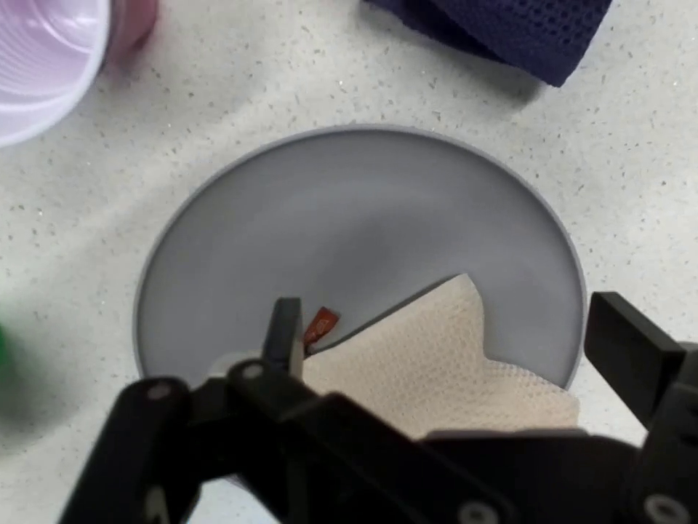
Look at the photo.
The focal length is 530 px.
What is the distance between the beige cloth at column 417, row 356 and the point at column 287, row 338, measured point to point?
17.4 centimeters.
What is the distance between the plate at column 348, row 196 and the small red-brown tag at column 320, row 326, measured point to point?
8.1 centimeters.
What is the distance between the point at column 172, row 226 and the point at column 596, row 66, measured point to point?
23.2 centimeters.
